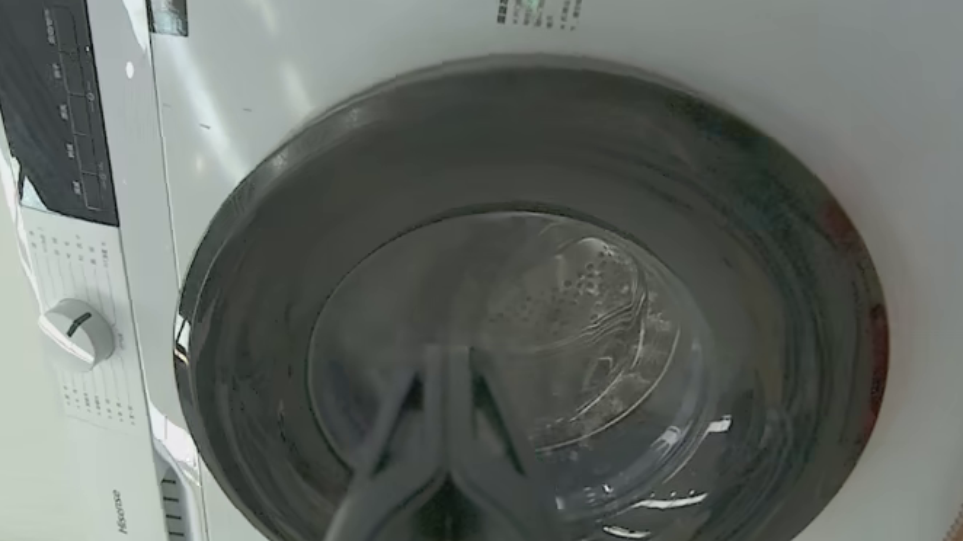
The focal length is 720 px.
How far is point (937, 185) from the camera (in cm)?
44.0
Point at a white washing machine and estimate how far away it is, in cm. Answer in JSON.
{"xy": [794, 186], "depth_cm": 40.0}
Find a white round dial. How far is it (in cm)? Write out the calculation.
Position in the image: (76, 329)
Opposite edges: (57, 304), (96, 364)
Size in pixels = √((96 − 57)² + (364 − 304)²) = 72 px
True size ≈ 5.2 cm
Distance from the camera = focal length × true size ÷ size in pixels = 720 × 5.2 ÷ 72 = 52.0 cm
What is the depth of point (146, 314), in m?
0.533
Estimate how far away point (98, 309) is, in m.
0.540
